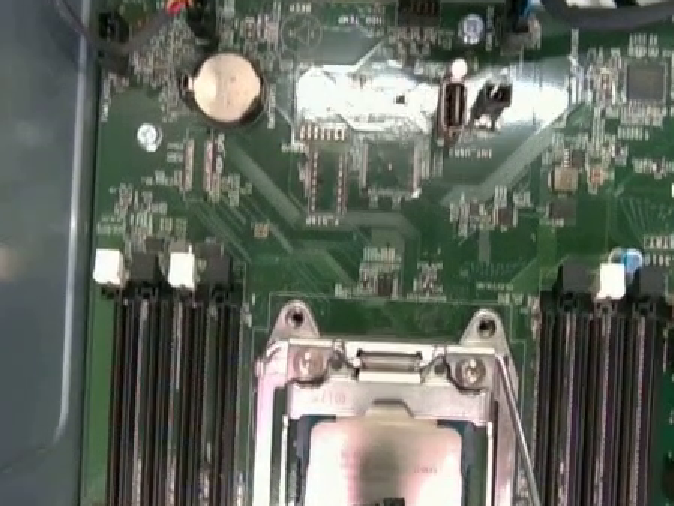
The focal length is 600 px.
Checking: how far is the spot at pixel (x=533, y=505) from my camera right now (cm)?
16.7 cm
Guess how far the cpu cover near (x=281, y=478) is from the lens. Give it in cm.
16.9 cm
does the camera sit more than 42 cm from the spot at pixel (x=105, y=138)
no
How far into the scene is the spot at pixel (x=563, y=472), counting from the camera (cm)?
16.6 cm
